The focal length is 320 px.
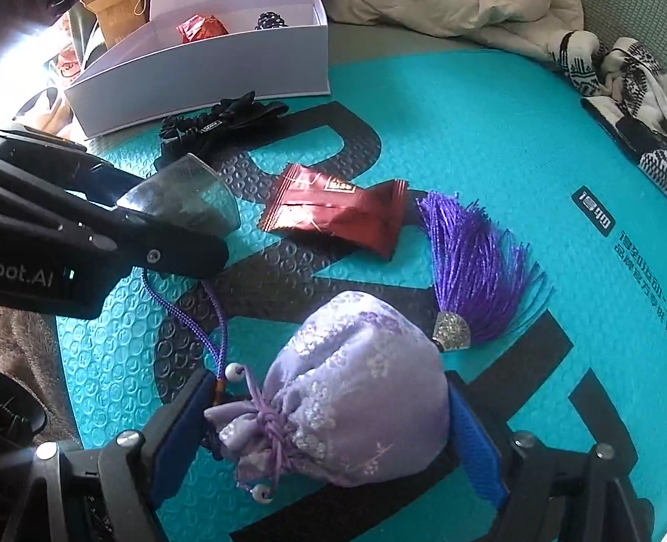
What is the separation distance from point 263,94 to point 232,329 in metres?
0.18

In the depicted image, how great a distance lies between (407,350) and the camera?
3.55 inches

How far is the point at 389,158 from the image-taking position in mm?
184

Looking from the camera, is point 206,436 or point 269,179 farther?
point 269,179

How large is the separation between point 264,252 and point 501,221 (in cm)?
13.0

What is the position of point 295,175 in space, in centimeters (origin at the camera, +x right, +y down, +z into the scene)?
(-2.0, -5.1, 16.2)

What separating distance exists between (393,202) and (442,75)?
0.678ft

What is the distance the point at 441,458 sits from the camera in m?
0.10

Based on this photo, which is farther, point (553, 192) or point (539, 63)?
point (539, 63)

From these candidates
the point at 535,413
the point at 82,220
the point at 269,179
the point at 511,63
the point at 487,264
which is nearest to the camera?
the point at 82,220

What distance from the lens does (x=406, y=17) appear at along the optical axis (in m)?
0.34

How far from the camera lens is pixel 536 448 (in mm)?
61

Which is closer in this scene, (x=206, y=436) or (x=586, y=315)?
(x=206, y=436)

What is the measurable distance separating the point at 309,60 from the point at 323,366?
21.1cm

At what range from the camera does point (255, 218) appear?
159mm

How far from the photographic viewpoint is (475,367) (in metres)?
0.12

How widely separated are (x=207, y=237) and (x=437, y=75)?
0.884 ft

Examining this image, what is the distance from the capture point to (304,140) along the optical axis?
19.2 centimetres

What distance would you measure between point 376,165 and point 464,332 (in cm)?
11.0

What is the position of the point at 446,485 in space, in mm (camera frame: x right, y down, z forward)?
(44, 82, 96)

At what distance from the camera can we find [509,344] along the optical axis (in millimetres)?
126

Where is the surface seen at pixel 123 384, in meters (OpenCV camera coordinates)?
(-0.094, 0.050, 0.112)

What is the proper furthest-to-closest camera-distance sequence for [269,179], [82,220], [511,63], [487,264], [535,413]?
[511,63] → [269,179] → [487,264] → [535,413] → [82,220]
